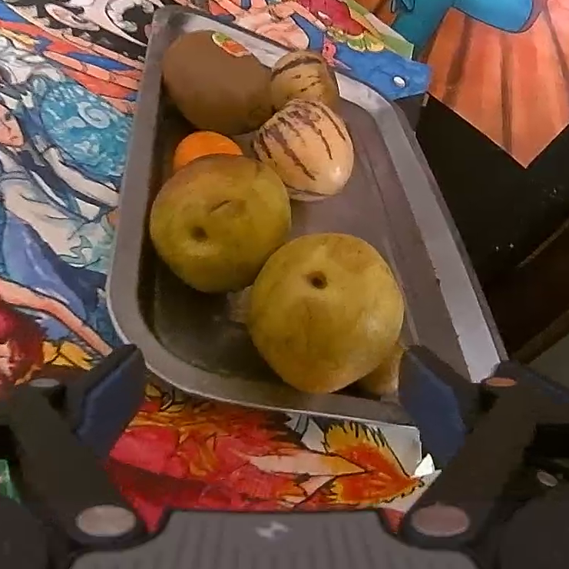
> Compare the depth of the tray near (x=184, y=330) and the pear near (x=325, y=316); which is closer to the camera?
the pear
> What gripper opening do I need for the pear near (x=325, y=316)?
roughly 5.0 cm
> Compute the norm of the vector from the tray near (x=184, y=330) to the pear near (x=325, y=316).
roughly 5.6 cm
